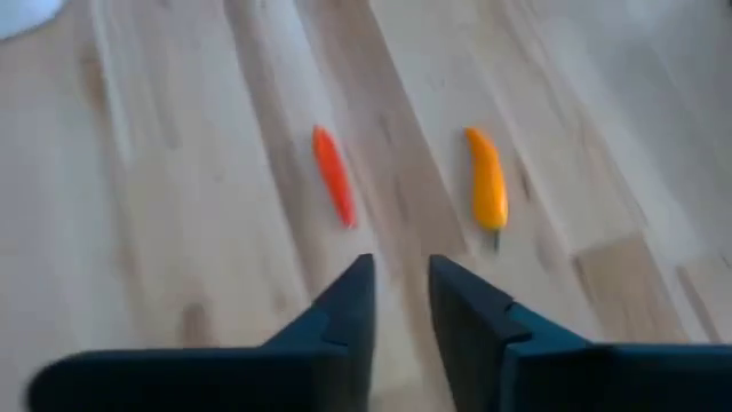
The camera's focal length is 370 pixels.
what's the forward distance to the red pepper @ (333, 175) from the fingertips along the approach axis -> ~10 centimetres
Must the end effector translate rightward to align with the orange pepper @ (487, 181)? -> yes
the move, not forward, that aims the claw at the red pepper @ (333, 175)? -> left: 3 centimetres, then up: 0 centimetres
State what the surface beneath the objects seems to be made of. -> wood, or a wood-look material
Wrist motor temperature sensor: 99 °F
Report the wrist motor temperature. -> The wrist motor temperature is 99 °F.
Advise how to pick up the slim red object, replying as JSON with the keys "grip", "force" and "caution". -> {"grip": "close the jaws across its narrow middle", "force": "gentle", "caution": "avoid squashing it or letting it roll away"}
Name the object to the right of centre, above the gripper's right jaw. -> an orange chili pepper
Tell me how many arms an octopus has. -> An octopus has eight arms.
